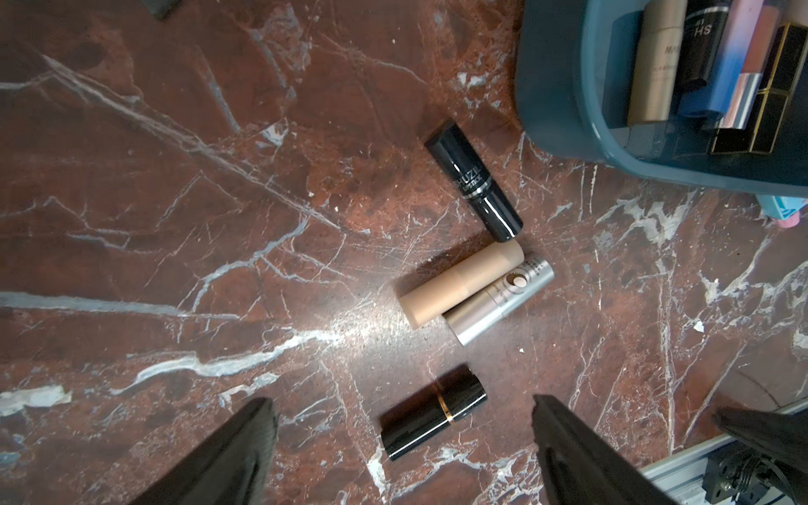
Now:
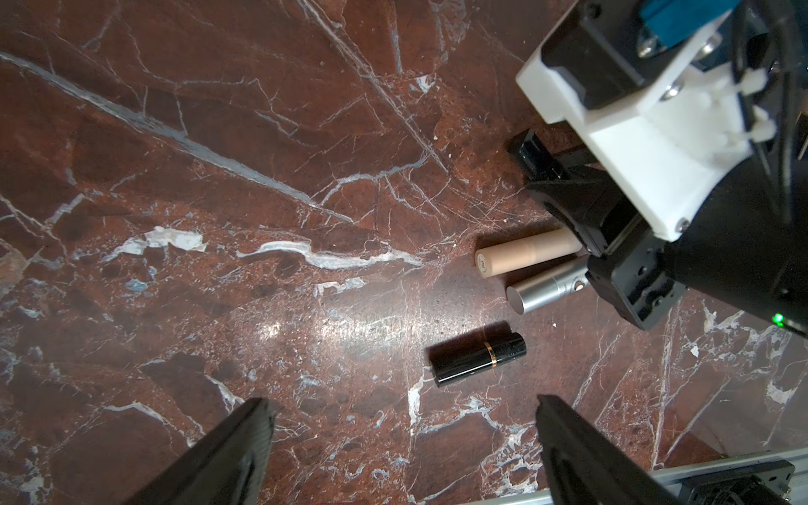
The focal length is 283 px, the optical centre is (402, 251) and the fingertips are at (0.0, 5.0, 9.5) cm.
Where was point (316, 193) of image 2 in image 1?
[182, 301]
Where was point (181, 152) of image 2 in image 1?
out of view
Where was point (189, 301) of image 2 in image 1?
[76, 455]
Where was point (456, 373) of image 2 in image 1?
[414, 439]
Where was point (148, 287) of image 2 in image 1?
[22, 455]
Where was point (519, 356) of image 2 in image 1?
[480, 401]
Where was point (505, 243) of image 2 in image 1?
[424, 284]
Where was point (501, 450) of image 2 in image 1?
[492, 487]
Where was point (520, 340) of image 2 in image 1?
[478, 385]
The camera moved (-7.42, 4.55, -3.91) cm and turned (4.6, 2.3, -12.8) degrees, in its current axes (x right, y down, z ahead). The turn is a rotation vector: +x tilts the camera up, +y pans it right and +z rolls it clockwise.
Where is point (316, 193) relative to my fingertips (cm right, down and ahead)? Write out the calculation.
Same point in image 1: (182, 301)
Lens distortion: small
With the camera's turn undone = (182, 301) rotated by (-4.6, -2.3, 12.8) degrees = (152, 273)
Parallax in x = 152 - 316 = -164 px
Pixels from centre = 152 - 402 = -250 px
Depth = (focal length * move right - pixels from centre * move ahead) / parallax = (283 * (-7.42) - (-250) * (-3.91)) / (-164) = (-2099.86 - 977.5) / (-164) = -3077.36 / (-164) = 18.8 cm
Right of the camera ~ -5.7 cm
Down from the camera ~ -3.6 cm
Offset = (right, down, depth) - fingertips = (-5.7, -3.6, 18.8) - (0.0, 5.0, 9.5) = (-5.7, -8.6, 9.3) cm
Between the fingers? no
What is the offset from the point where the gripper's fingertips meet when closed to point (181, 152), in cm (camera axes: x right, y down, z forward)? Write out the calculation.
Same point in image 1: out of view, so can't triangulate
Depth by eye ~ 16.6 cm
Right of the camera ~ -13.0 cm
Down from the camera ~ -5.4 cm
Offset = (right, down, depth) - fingertips = (-13.0, -5.4, 16.6) - (0.0, 5.0, 9.5) = (-13.0, -10.4, 7.1) cm
Between the fingers? no
